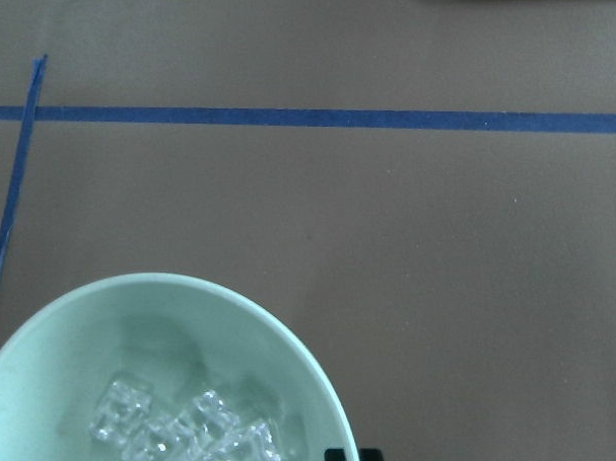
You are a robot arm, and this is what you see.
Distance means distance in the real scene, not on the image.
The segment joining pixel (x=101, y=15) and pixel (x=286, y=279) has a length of 0.219 m.
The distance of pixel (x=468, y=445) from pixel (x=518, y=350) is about 0.050 m.
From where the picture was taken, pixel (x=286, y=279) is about 0.251 m away.
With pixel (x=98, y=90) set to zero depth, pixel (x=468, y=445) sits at -0.085 m.
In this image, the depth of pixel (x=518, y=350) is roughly 0.217 m.
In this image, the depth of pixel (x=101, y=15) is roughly 0.311 m.
